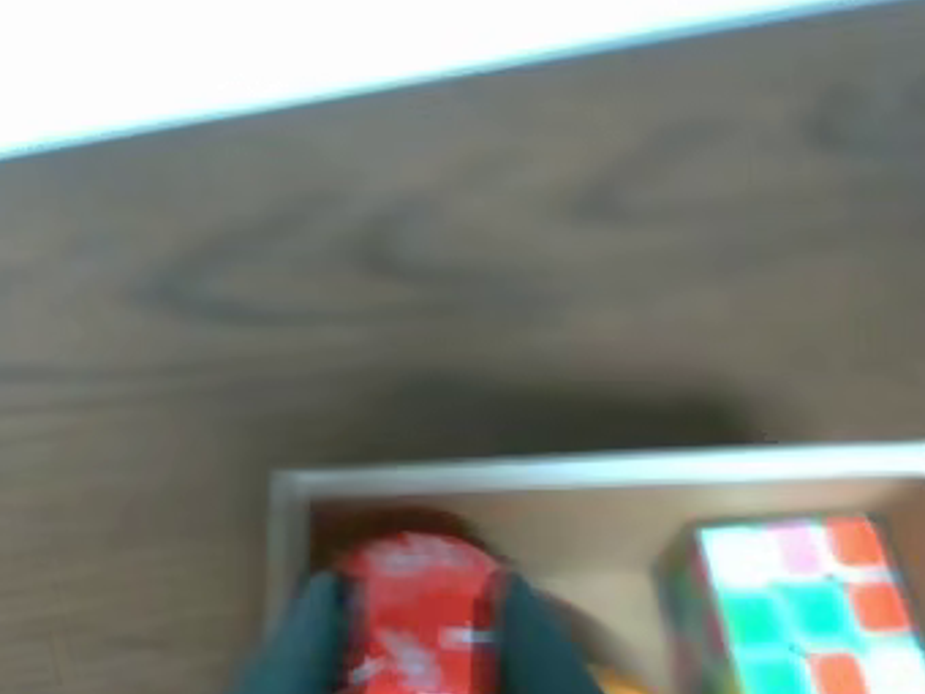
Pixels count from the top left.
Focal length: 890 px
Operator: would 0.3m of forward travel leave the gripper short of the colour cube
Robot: no
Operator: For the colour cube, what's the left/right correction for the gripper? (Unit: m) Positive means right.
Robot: +0.114
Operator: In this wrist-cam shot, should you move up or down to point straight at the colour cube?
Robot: down
